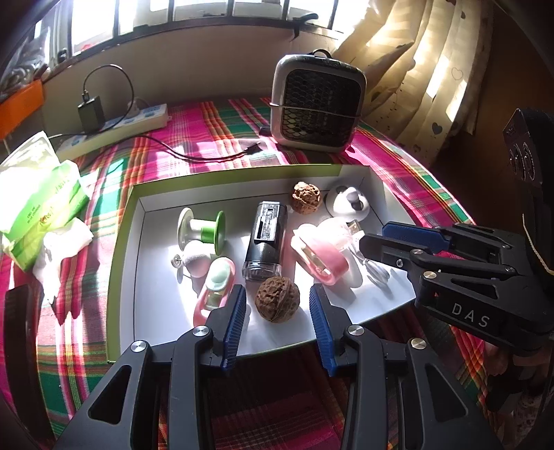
Before I do anything, I need to know how wide the pink tape dispenser at (322, 258) is. Use centimetres. Leave out the unit.
2.7
dist the pink tape dispenser at (322, 258) to the small heater at (318, 92)? Use centimetres. Leave out the unit.
19.7
How long do you think the pink tape dispenser at (322, 258) is? Use centimetres. Leave out the unit.
4.7
Nearer to camera: the pink tape dispenser at (322, 258), or the small heater?
pink tape dispenser
